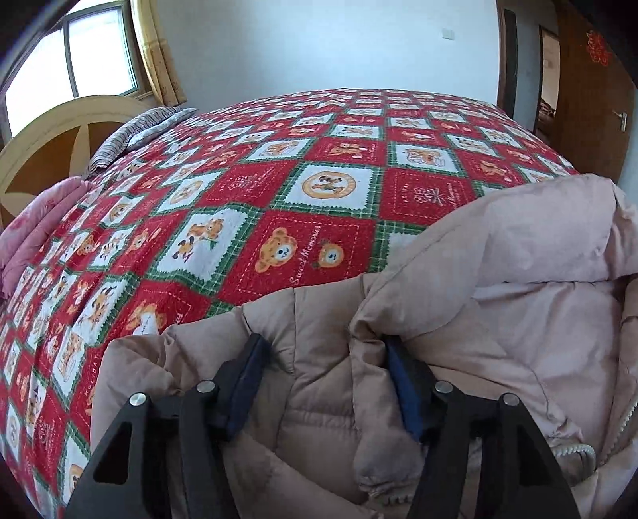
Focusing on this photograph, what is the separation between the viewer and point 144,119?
835 millimetres

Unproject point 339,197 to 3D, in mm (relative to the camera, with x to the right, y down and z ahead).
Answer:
(16, -67, 209)

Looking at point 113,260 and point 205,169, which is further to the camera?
point 205,169

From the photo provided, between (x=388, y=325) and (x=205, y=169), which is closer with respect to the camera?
(x=388, y=325)

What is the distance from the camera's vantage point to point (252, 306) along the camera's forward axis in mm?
128

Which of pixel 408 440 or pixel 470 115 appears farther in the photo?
pixel 470 115

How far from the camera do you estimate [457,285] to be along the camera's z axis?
0.329 ft

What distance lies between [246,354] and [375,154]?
26.6cm

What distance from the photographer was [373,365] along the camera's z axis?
0.099 meters

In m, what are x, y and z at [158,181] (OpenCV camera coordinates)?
(-0.296, -0.168, 0.351)

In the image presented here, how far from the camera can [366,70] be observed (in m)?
1.301

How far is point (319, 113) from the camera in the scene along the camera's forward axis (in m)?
0.470

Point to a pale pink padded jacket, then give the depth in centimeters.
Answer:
[499, 303], 10.9 centimeters

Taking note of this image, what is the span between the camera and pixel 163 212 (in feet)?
0.834

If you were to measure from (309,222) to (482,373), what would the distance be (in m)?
0.158

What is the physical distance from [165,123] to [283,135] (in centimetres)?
105.3

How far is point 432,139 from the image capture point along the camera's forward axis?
0.306 metres

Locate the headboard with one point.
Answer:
(51, 135)

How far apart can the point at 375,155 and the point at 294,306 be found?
0.227 metres
